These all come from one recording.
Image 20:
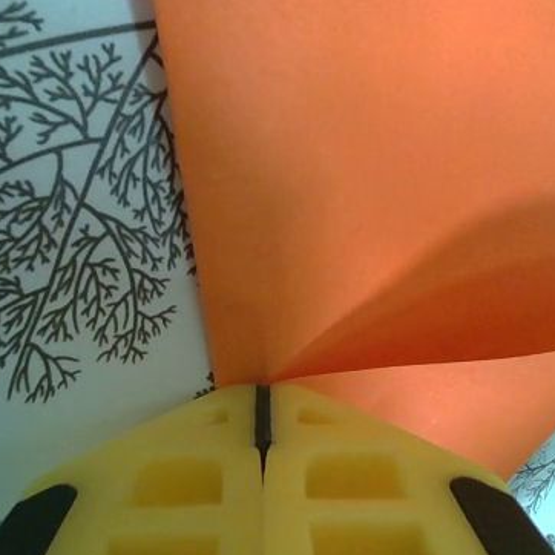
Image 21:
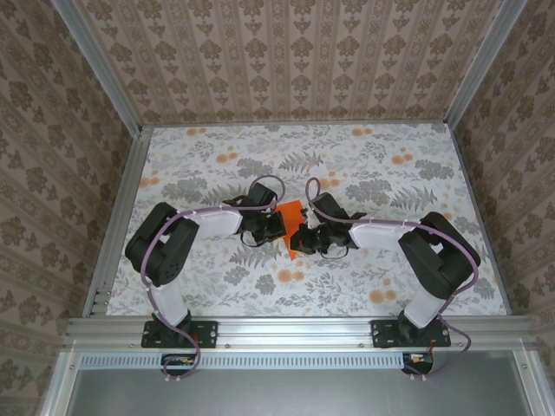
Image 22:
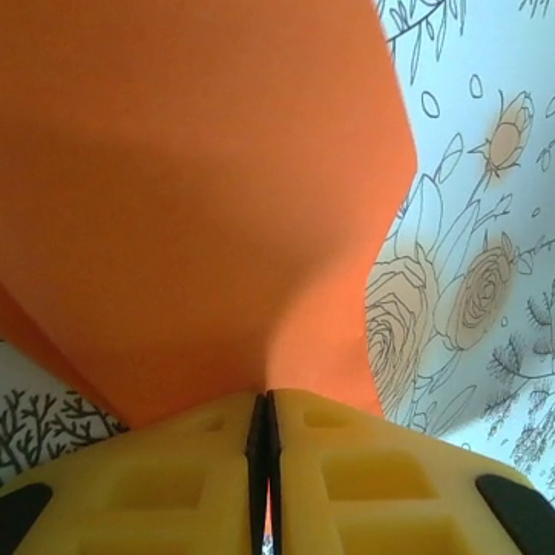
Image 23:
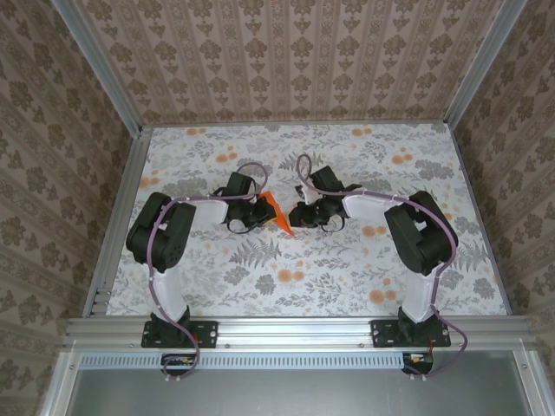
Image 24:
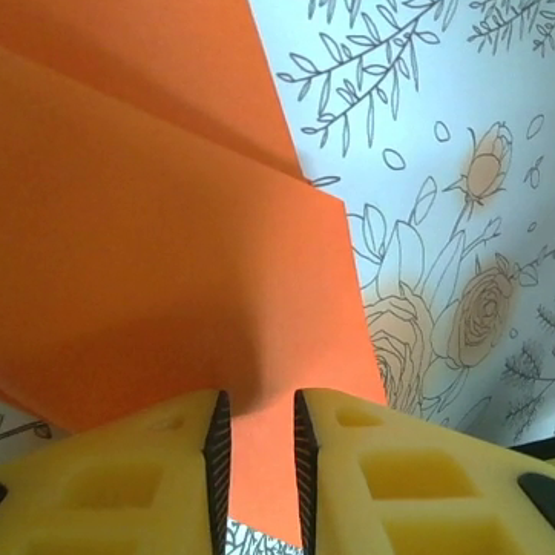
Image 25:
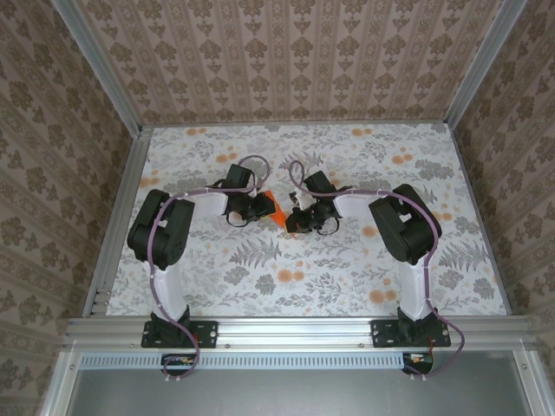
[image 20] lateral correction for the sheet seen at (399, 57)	right by 0.019 meters
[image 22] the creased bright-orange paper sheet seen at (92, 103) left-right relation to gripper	left
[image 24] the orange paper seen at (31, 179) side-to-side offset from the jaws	left by 0.026 meters
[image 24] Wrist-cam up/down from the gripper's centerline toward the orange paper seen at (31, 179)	up
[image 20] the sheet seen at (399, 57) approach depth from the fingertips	0.016 meters
